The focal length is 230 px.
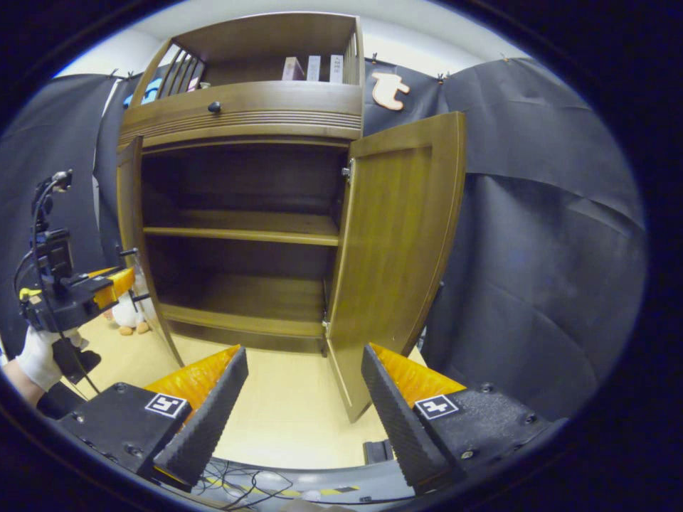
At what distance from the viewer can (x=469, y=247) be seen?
84.8cm

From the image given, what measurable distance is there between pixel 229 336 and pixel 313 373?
0.984ft

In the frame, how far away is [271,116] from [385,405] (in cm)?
48.4

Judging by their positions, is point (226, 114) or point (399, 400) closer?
point (399, 400)

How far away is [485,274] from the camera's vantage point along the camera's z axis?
0.722 metres

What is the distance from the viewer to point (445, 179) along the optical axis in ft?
0.534

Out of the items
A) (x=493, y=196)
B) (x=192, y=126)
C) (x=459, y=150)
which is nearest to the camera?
(x=459, y=150)

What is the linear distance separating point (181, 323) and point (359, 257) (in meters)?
0.677

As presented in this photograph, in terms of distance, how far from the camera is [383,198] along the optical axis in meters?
0.280

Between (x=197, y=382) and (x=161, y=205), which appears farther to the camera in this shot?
(x=161, y=205)

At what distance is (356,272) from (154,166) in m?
0.663

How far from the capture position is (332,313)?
1.689 feet

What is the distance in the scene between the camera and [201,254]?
0.786m

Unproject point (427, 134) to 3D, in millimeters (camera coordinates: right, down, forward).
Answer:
(86, -128, 173)

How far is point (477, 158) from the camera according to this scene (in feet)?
2.353

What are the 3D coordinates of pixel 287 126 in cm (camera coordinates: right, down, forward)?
(-9.0, -27.7, 35.1)

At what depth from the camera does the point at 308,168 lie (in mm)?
717

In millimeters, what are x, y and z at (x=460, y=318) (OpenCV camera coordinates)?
(522, 291, 845)

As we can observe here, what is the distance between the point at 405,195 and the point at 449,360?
0.953 m

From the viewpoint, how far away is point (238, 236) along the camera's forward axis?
1.374 feet

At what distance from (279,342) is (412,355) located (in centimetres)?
42.3

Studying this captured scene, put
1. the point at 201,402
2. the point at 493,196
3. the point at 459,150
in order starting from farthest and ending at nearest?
the point at 493,196
the point at 459,150
the point at 201,402

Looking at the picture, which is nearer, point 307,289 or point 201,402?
point 201,402
